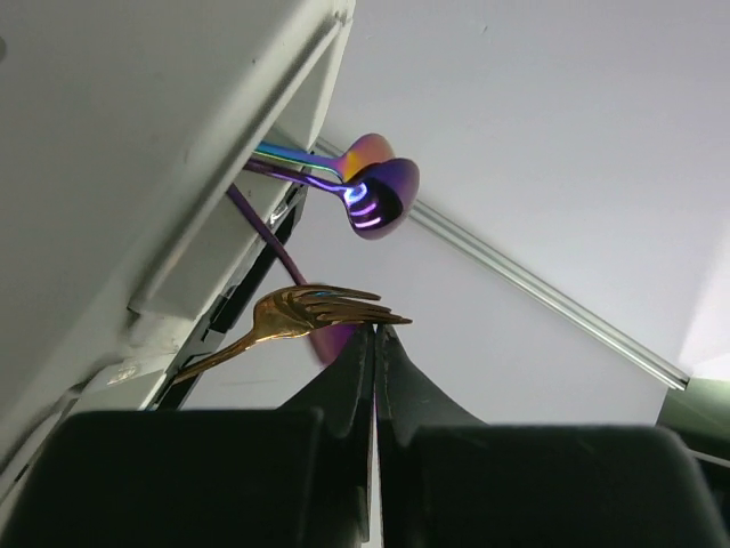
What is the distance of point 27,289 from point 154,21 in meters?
0.047

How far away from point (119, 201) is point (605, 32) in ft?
1.439

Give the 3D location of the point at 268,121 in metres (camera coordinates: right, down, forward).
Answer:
(-0.020, -0.030, 0.088)

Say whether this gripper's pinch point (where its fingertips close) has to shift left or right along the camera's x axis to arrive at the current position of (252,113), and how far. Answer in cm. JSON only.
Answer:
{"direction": "left", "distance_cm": 2.3}

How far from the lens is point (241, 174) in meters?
0.162

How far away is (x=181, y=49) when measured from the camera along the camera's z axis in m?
0.074

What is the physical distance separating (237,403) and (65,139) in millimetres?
746

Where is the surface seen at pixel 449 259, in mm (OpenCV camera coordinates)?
(155, -29, 876)

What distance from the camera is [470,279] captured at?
34.71 inches

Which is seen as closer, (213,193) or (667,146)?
(213,193)

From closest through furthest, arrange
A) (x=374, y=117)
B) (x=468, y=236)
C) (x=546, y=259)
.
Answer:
1. (x=374, y=117)
2. (x=546, y=259)
3. (x=468, y=236)

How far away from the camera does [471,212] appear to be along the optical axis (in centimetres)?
79.8

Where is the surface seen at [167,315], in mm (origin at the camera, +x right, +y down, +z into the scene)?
(-50, 10, 108)

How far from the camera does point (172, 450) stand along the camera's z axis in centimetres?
3.3

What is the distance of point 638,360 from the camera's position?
0.953m

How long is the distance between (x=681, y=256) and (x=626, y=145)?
0.762 feet

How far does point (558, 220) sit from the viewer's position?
2.239 ft

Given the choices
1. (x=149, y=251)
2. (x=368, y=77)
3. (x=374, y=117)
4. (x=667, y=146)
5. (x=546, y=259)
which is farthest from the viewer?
(x=546, y=259)

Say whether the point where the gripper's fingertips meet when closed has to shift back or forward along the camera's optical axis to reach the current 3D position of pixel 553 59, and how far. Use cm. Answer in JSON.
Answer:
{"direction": "forward", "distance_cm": 28.0}

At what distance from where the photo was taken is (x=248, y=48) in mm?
76

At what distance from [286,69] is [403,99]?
55.4cm

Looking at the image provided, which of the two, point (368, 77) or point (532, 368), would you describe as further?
point (532, 368)

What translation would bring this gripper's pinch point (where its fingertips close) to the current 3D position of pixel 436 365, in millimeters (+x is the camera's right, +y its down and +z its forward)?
(123, 153, 694)

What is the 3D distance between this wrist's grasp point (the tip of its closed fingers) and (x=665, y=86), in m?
0.406

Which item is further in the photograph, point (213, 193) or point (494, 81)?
point (494, 81)

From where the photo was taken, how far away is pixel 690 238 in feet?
1.855

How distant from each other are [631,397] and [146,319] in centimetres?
107.0
